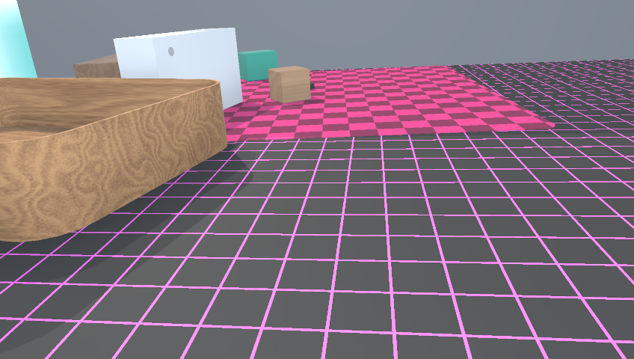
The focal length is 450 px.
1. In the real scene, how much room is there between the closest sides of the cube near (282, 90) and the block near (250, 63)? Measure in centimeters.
around 12.6 centimetres
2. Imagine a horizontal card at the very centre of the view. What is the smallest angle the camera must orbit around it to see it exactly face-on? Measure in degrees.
around 69°
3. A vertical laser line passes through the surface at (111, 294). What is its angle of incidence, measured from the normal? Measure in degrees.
around 0°
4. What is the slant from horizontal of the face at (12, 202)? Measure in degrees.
around 90°
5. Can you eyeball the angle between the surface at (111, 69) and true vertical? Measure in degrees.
around 0°
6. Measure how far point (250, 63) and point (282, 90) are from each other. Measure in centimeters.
around 15.9 centimetres
